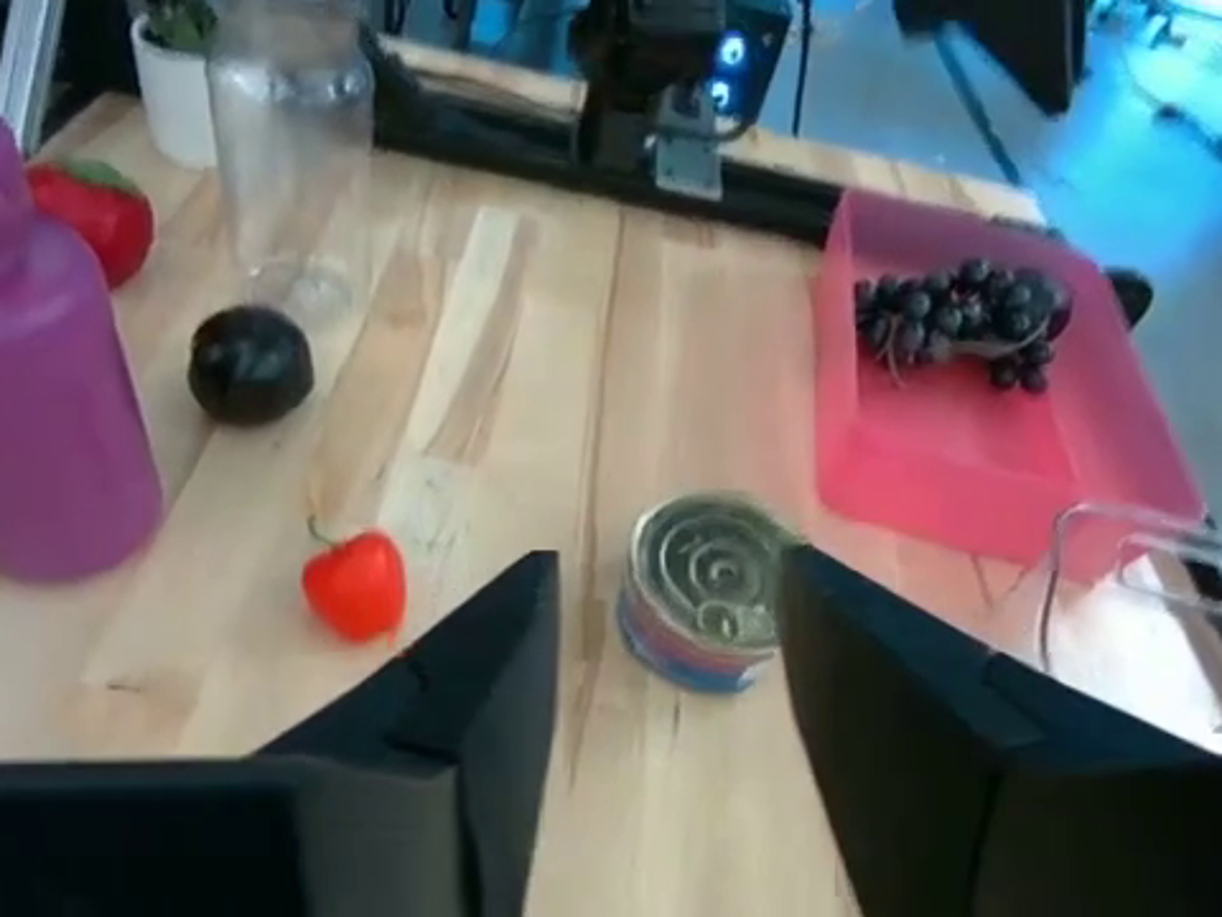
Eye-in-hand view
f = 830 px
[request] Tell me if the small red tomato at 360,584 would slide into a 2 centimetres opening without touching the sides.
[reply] no
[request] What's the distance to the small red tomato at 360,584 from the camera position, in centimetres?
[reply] 33.2 centimetres
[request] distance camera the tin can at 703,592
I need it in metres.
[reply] 0.347 metres
